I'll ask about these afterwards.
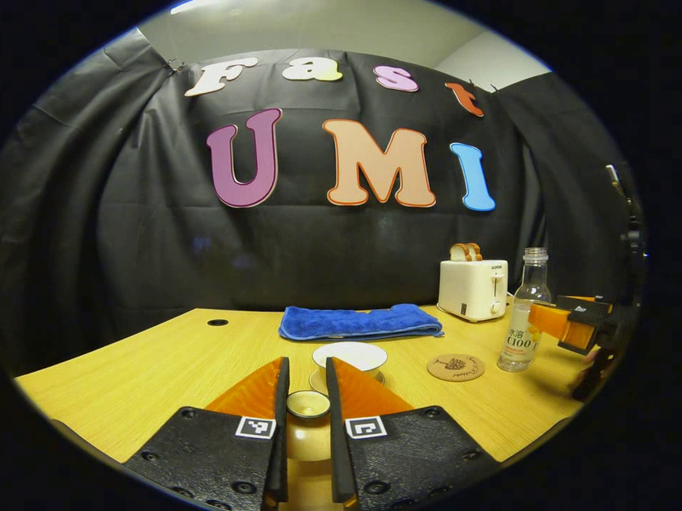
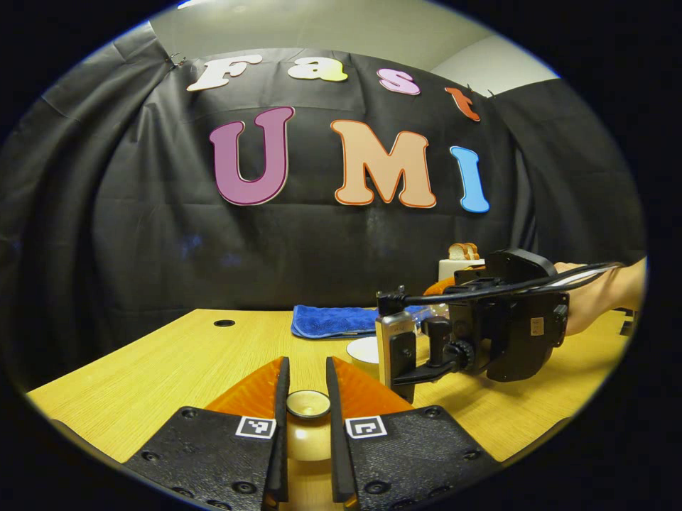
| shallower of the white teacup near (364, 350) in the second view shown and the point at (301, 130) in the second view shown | The white teacup near (364, 350) in the second view shown |
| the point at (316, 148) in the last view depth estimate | 24.1 inches |
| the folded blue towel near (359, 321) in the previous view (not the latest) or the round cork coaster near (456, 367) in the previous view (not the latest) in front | The round cork coaster |
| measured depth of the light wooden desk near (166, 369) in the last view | 8.5 inches |
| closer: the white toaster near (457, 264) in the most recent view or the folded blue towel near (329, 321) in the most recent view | The folded blue towel |
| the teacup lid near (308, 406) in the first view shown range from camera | 3.9 inches |
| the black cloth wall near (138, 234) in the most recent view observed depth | 18.9 inches |
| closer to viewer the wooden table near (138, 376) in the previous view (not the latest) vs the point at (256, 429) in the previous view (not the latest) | The point at (256, 429) in the previous view (not the latest) |
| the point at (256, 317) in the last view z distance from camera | 22.3 inches |
